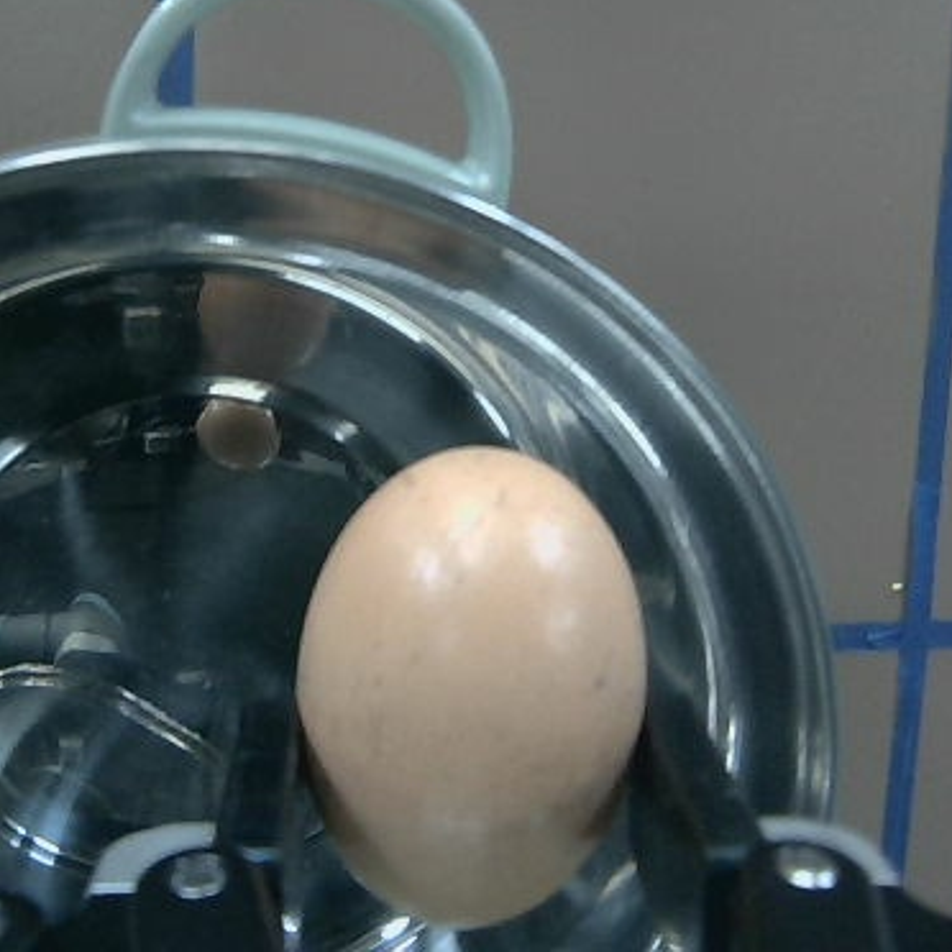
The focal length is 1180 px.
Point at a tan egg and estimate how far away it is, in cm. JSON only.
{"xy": [472, 658], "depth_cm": 13.5}
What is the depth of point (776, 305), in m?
0.36
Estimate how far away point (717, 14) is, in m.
0.35
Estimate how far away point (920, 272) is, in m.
0.37
